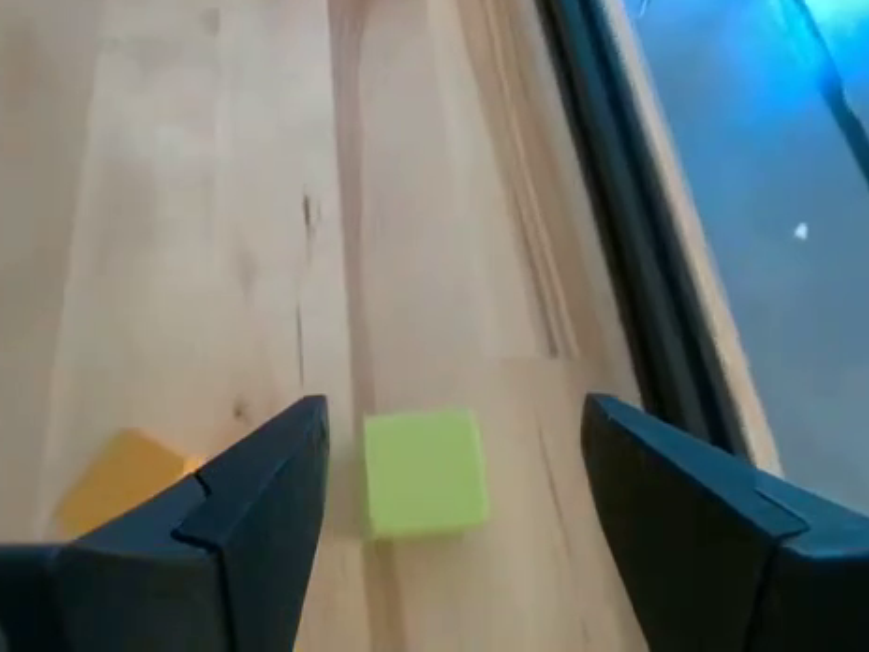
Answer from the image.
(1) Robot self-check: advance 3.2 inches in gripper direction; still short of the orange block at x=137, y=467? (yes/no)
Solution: no
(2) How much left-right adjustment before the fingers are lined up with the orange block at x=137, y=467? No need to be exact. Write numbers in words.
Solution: left: three inches
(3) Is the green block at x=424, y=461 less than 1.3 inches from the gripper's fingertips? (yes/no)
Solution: no
